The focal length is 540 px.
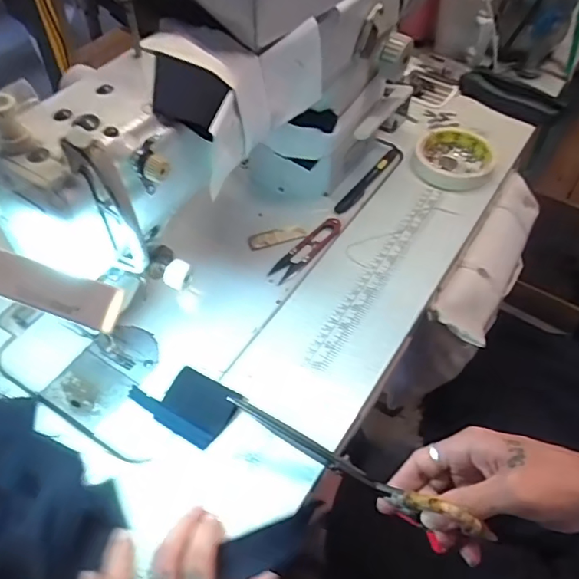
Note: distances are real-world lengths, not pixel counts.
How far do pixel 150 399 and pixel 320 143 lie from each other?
0.974ft

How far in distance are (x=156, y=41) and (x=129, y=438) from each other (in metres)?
0.296

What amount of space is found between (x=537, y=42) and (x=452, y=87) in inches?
5.86

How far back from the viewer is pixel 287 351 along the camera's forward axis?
19.03 inches

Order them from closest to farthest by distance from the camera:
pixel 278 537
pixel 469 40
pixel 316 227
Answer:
pixel 278 537 < pixel 316 227 < pixel 469 40

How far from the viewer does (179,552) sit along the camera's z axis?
0.336 metres

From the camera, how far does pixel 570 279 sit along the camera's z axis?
5.224ft

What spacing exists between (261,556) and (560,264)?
1483mm

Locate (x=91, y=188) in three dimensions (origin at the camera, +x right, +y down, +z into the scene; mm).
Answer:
(-110, -56, 301)

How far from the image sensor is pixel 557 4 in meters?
0.720

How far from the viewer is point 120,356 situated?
469 millimetres

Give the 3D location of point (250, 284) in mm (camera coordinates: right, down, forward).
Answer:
(-38, -4, 527)

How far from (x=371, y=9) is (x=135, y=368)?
0.381 metres

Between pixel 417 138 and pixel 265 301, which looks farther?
pixel 417 138

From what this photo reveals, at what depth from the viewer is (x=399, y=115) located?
69.8cm

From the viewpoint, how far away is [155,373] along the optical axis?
0.462 m

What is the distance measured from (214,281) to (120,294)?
257 millimetres

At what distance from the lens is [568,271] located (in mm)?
1587

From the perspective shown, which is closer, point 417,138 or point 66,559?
point 66,559

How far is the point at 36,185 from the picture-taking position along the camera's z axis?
0.287 metres

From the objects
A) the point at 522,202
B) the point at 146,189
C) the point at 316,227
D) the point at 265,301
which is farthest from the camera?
the point at 522,202

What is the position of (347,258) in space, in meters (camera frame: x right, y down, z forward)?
(0.059, -0.032, 0.554)

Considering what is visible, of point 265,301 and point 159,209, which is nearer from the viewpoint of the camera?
point 159,209
